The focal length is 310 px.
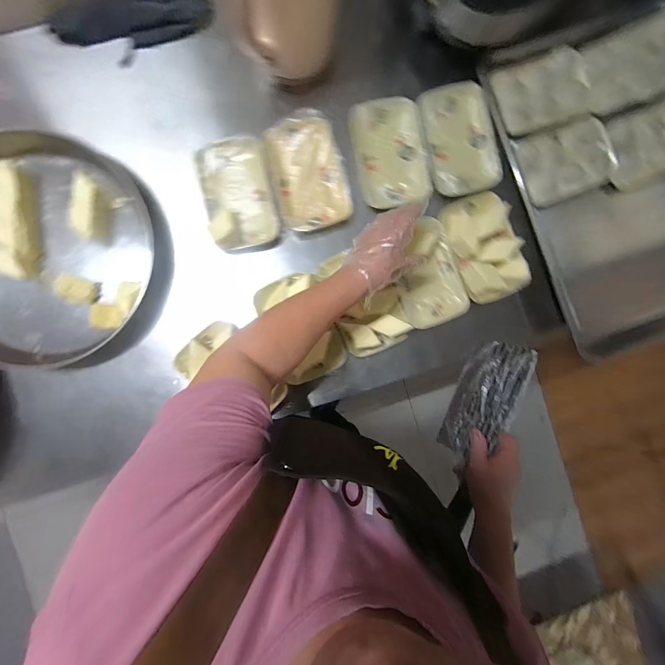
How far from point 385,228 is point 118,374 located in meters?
0.534

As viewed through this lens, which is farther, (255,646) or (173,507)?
(173,507)

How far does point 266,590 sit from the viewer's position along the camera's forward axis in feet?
0.594

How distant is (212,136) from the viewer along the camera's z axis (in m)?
0.594

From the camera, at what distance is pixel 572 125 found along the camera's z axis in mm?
588

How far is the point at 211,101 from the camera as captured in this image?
22.75 inches

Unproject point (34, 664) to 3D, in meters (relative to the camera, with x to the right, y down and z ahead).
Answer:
(-0.136, 0.152, 0.142)

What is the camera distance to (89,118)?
57.2 cm

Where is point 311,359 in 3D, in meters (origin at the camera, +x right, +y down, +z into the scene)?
(-0.037, 0.050, 0.563)

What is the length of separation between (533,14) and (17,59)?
89.7cm

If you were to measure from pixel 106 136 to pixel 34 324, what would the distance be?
0.373 m

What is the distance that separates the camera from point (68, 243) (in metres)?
0.569

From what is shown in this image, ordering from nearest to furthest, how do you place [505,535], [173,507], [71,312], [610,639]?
1. [173,507]
2. [505,535]
3. [71,312]
4. [610,639]

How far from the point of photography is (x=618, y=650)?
0.937m

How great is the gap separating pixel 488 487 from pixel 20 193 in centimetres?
88.8

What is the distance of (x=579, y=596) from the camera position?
4.063 feet

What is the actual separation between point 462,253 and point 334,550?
1.721ft

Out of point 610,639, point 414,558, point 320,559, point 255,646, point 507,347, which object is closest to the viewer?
point 255,646

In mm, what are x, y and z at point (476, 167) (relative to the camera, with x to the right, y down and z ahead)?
(273, -313, 590)

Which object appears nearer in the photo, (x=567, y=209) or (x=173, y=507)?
(x=173, y=507)

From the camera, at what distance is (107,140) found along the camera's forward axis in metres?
0.581

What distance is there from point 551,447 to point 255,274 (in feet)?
5.192

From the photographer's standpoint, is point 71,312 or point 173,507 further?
point 71,312
